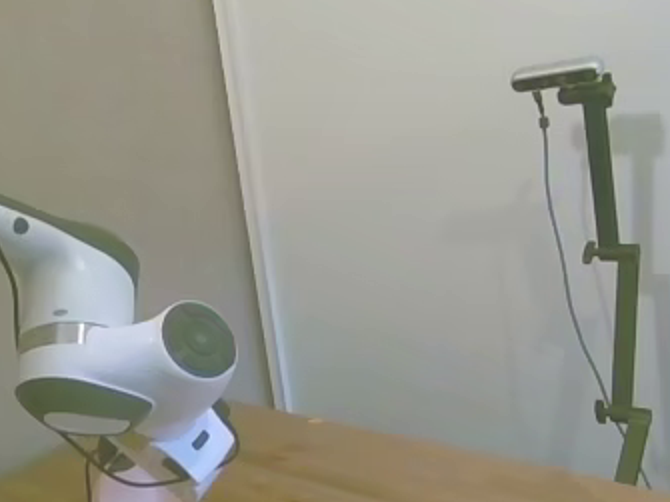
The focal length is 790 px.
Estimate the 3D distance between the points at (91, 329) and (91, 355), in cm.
2.5
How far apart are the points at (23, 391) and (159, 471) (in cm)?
22.0
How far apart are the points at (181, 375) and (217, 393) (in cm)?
4.8
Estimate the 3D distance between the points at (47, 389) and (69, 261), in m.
0.113
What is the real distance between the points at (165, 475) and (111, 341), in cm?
22.7
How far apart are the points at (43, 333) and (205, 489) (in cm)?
24.5
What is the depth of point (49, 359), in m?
0.622
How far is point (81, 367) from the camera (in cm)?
62.2
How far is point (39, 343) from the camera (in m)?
0.632
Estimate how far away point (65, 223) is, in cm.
67.0
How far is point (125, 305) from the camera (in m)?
0.679
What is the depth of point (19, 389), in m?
0.630
